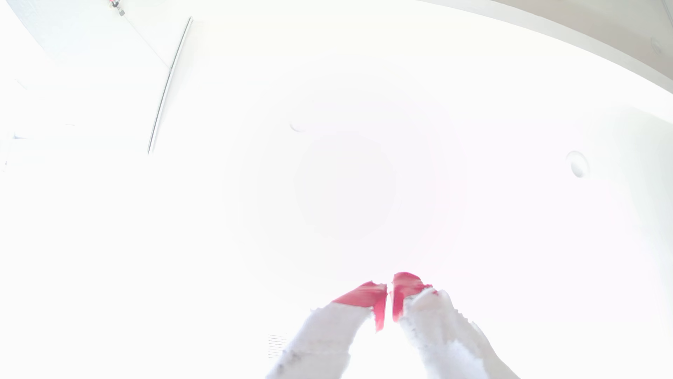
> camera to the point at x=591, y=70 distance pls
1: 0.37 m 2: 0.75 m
1
